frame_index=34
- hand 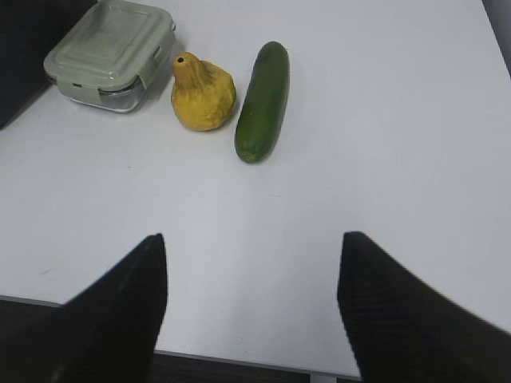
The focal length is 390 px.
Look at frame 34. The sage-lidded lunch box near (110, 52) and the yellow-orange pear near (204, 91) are 11.1 cm apart.
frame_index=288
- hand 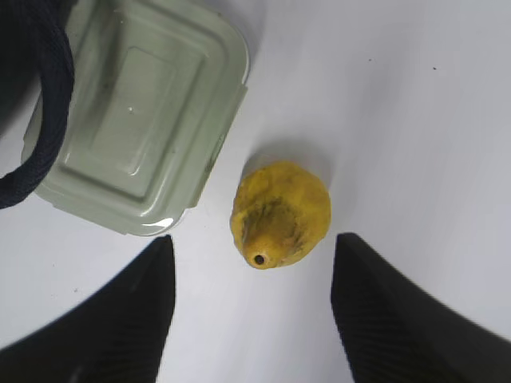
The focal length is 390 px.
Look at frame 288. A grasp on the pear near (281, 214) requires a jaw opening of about 6.7 cm.
